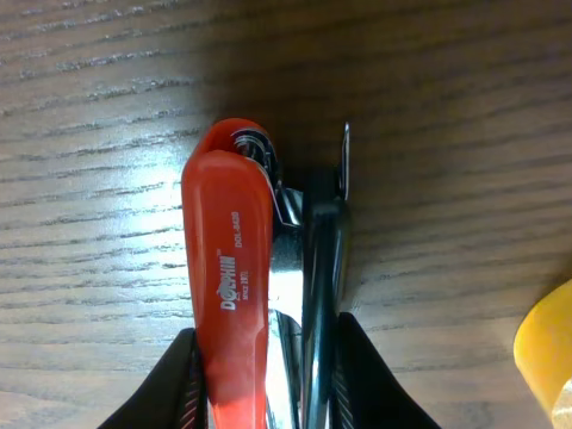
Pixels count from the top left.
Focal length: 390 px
I need the depth offset of the spot at column 69, row 354 relative to the spot at column 274, row 126, please. Answer in mm. Answer in JSON. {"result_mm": 35}
Okay, the spot at column 237, row 389 versus the spot at column 12, row 366: which one's closer to the camera? Answer in JSON. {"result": "spot at column 237, row 389"}
Calculate the distance from the spot at column 237, row 389 to the spot at column 161, row 82. Answer in mm. Answer in JSON. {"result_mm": 58}
From the camera, how far is the spot at column 6, row 136 (mm)? Answer in JSON. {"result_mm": 79}
Which one's nearer, the spot at column 161, row 82 or the spot at column 129, row 271? Answer in JSON. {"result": "spot at column 161, row 82"}
